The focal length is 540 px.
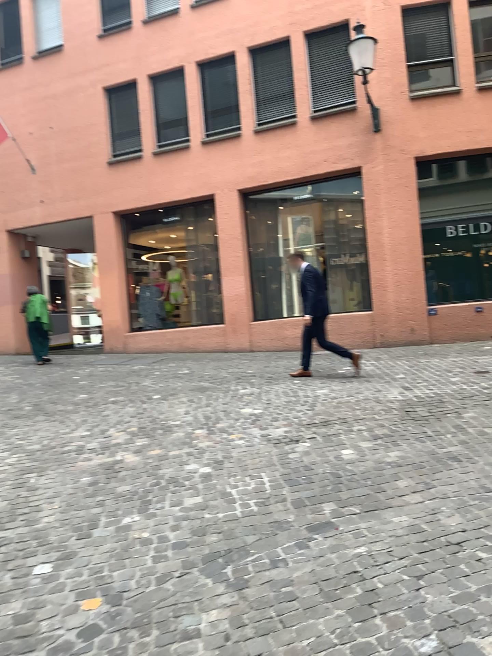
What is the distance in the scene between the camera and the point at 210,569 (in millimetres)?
2660

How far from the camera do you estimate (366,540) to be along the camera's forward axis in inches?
107

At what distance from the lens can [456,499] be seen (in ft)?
10.0

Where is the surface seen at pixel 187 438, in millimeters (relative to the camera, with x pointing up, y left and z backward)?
(-1029, 507, -4766)

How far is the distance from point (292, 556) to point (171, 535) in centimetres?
73

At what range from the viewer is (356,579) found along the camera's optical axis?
93.3 inches

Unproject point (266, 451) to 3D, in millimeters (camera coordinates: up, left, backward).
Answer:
(-1024, -170, -4277)

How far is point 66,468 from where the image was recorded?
4199 mm

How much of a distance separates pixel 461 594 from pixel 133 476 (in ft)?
8.05

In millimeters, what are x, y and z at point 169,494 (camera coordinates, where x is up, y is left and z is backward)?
(-1144, 499, -3578)

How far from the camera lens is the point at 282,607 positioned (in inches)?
88.5

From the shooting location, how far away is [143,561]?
2.79 metres

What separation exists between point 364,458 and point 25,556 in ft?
7.46

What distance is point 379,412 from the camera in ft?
16.3

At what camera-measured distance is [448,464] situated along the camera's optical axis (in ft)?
11.9
